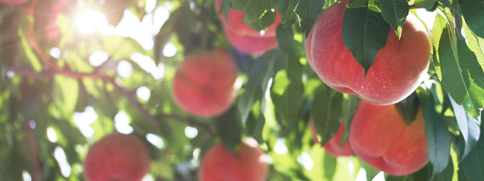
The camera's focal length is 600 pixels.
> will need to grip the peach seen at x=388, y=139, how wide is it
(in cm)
Approximately 7.5 cm.
